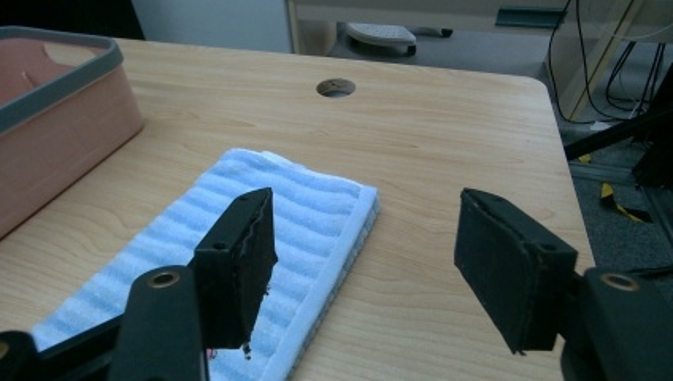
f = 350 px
[request] I'd like the distance from the camera to the surface at x=634, y=16.
[reply] 1.098m
[request] I'd like the distance from the camera to the surface at x=26, y=183.
[reply] 0.276m
[request] I'd like the distance from the camera to the surface at x=130, y=203.
[reply] 0.295m
[request] I'd like the distance from the camera to the surface at x=242, y=334.
[reply] 0.074m
[request] I'd like the distance from the camera to the surface at x=383, y=45.
[reply] 1.802m
[request] I'd like the distance from the camera to the surface at x=164, y=248.
[reply] 0.235m
[request] In the actual world, the surface at x=383, y=45 is how far from the surface at x=130, y=203?
[reply] 1.749m
